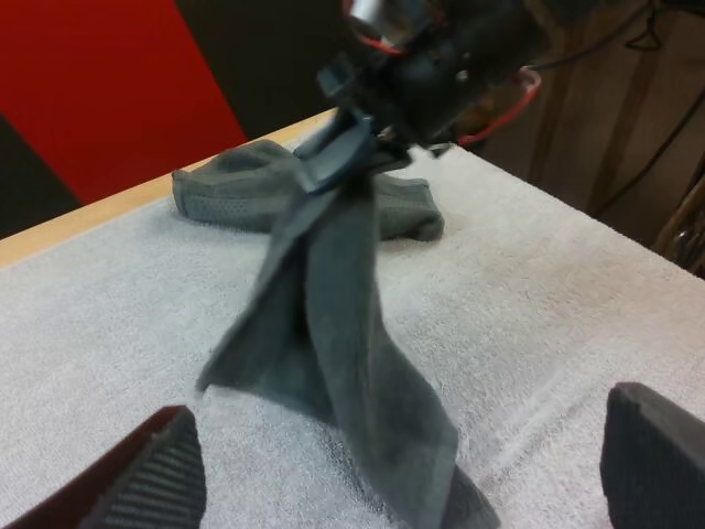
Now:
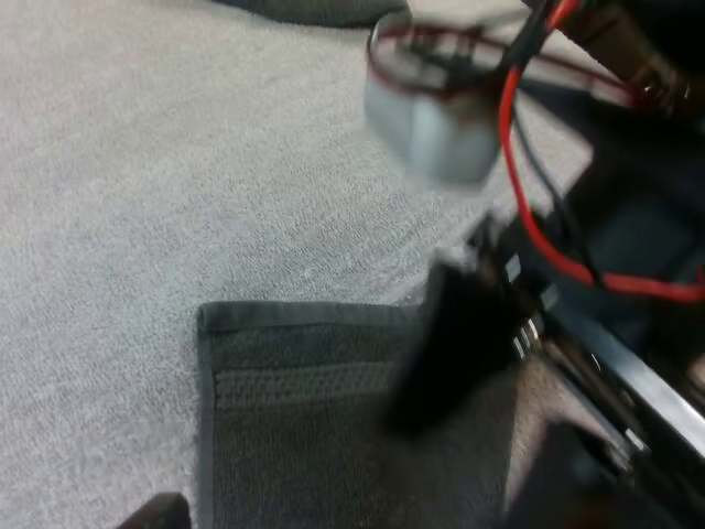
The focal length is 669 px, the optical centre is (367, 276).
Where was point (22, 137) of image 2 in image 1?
[115, 438]
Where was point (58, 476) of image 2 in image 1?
out of view
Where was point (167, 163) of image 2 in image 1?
[243, 447]
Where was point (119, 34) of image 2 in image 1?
[198, 332]
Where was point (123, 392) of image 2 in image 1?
out of view
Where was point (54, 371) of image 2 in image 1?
out of view
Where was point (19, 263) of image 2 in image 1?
out of view
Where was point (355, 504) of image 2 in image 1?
out of view
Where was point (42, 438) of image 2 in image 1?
out of view
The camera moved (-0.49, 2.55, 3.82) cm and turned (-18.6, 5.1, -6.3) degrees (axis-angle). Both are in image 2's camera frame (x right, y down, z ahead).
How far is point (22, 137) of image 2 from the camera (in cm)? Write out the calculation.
In image 1: (115, 438)
Lens distortion: small
Corrected for the turn = (115, 438) rotated by (18.6, -5.1, 6.3) degrees = (45, 187)
Disparity in y = 187 - 137 = 50 px
Pixels from centre = 187 - 276 = -89 px
Depth = (focal length * move down - pixels from centre * move ahead) / disparity = (669 * 2.55 - (-89) * 3.82) / 50 = (1705.95 - (-339.98)) / 50 = 2045.93 / 50 = 40.9 cm
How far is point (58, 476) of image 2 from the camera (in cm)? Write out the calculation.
In image 1: out of view, so can't triangulate
Depth by eye: about 32.3 cm
